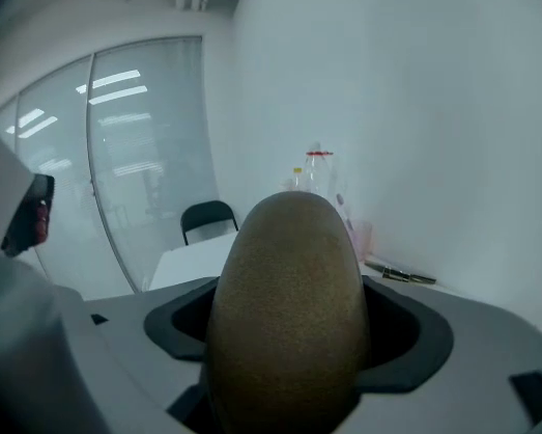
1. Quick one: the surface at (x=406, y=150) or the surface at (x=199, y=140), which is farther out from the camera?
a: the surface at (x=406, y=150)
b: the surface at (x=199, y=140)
b
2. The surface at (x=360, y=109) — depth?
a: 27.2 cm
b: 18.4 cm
a
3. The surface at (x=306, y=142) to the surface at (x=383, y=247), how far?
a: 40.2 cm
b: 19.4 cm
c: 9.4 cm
a
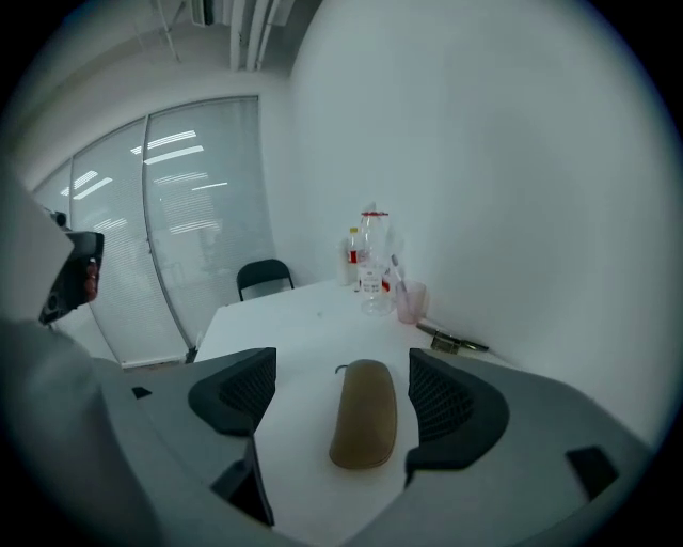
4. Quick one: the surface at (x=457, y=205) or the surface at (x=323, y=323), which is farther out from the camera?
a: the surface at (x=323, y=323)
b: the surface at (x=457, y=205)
a
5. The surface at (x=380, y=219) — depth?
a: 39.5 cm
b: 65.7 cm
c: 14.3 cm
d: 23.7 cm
a
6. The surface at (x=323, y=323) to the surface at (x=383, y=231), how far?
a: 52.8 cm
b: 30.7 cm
b
